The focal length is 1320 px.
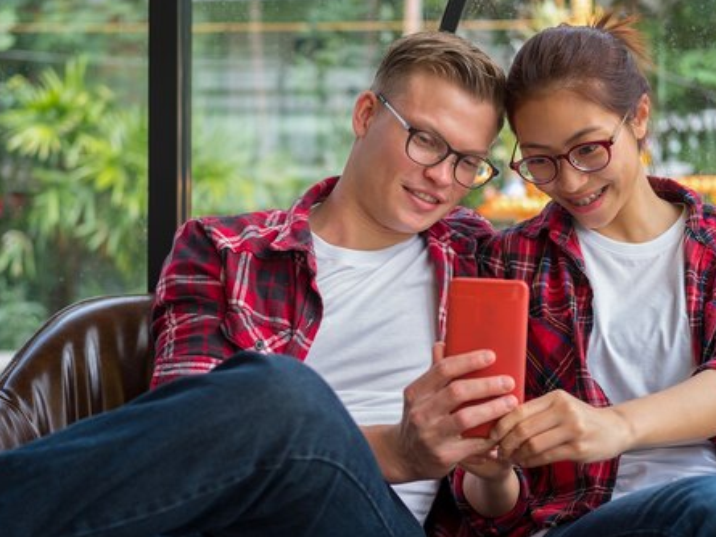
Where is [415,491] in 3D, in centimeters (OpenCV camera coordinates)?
(9, 34, 201)

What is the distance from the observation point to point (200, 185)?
3763 millimetres

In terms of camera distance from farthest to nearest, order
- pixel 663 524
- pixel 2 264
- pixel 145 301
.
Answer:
pixel 2 264 → pixel 145 301 → pixel 663 524

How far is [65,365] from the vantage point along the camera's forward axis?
2.24 m

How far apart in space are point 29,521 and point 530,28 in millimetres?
2192

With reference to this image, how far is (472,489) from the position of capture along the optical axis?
1966 mm

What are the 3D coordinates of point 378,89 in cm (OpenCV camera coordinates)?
(3, -30, 218)

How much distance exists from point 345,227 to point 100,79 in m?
1.97

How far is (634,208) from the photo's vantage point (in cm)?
206

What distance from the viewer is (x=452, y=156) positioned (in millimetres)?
2071

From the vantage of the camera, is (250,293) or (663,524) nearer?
(663,524)

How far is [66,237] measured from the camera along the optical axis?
3.85 m

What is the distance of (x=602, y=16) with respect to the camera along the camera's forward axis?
2.16m

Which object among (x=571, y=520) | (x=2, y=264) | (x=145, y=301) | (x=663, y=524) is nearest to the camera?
(x=663, y=524)

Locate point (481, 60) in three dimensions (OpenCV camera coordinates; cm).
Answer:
(20, -33, 210)

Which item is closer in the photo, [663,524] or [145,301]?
[663,524]

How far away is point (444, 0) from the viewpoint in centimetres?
333

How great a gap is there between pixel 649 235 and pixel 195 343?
2.38 ft

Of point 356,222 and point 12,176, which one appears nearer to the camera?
point 356,222

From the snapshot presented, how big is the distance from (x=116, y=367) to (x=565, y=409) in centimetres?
92

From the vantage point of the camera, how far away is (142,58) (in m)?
3.85

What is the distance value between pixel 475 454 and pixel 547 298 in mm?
437

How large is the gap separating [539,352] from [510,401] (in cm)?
43
